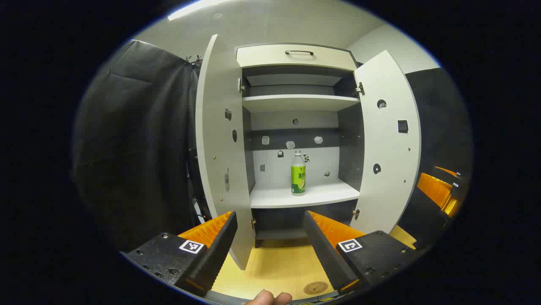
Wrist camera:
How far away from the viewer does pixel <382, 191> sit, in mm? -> That's 298 millimetres.
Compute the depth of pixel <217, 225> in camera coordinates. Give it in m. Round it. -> The depth is 0.11 metres.
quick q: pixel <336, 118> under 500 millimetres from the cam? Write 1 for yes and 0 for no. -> 0
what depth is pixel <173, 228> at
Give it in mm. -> I'd estimate 499 millimetres.
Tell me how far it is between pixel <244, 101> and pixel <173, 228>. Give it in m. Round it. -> It comes to 0.82 metres.
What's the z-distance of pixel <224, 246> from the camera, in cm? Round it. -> Its depth is about 9 centimetres.
